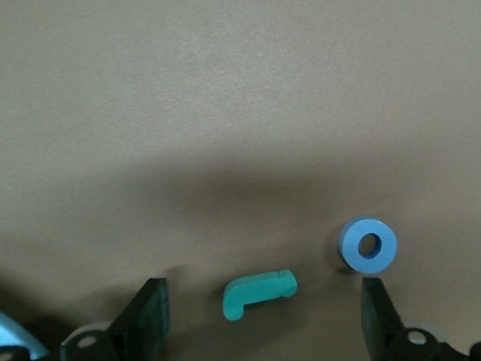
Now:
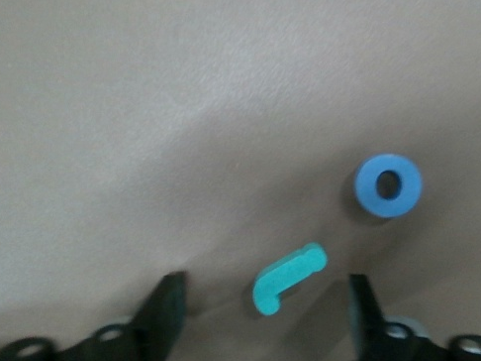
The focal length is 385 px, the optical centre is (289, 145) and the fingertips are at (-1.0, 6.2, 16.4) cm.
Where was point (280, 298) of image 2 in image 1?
[246, 308]
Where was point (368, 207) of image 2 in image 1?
[348, 260]
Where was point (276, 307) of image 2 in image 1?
[240, 316]
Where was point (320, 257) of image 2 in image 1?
[291, 284]
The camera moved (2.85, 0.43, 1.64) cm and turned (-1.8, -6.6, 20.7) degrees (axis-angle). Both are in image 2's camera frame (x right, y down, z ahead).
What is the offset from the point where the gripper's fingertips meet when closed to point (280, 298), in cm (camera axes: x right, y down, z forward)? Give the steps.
Match in image 1: (246, 308)
Lens distortion: small
Corrected for the turn = (246, 308) rotated by (1.8, 6.6, -20.7) degrees = (347, 291)
Parallax in x = 347 - 280 = 67 px
Pixels from centre = 347 - 289 = 58 px
Depth = (focal length * move right - pixels from centre * move ahead) / parallax = (385 * 2.85 - 58 * 1.64) / 67 = (1097.25 - 95.12) / 67 = 1002.13 / 67 = 15.0 cm
Right of the camera = (x - centre x) * depth / focal length = (280 - 289) * 15.0 / 385 = -0.4 cm
Down from the camera = (y - centre y) * depth / focal length = (298 - 145) * 15.0 / 385 = 6.0 cm
From the fingertips = (right, down, depth) - fingertips = (-0.4, 6.0, 15.0) - (-1.0, 6.2, 16.4) = (0.6, -0.2, -1.4) cm
If I closed now, would that point be between the fingertips? yes
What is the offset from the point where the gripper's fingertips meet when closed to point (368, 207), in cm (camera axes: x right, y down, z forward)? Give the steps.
Match in image 1: (348, 260)
Lens distortion: small
Corrected for the turn = (348, 260) rotated by (1.8, 6.6, -20.7) degrees = (429, 214)
Parallax in x = 429 - 368 = 61 px
Pixels from centre = 429 - 289 = 140 px
Depth = (focal length * move right - pixels from centre * move ahead) / parallax = (385 * 2.85 - 140 * 1.64) / 61 = (1097.25 - 229.6) / 61 = 867.65 / 61 = 14.2 cm
Right of the camera = (x - centre x) * depth / focal length = (368 - 289) * 14.2 / 385 = 2.9 cm
Down from the camera = (y - centre y) * depth / focal length = (207 - 145) * 14.2 / 385 = 2.3 cm
From the fingertips = (right, down, depth) - fingertips = (2.9, 2.3, 14.2) - (-1.0, 6.2, 16.4) = (3.9, -3.9, -2.2) cm
If I closed now, would that point be between the fingertips? no
